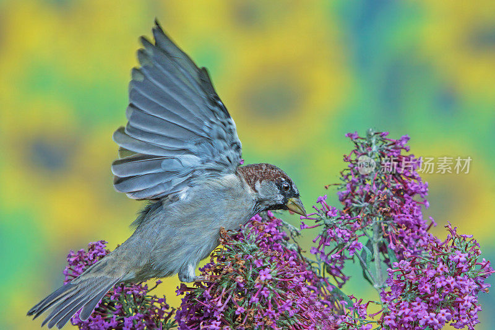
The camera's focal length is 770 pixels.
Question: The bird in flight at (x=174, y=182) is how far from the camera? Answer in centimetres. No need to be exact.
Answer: 37

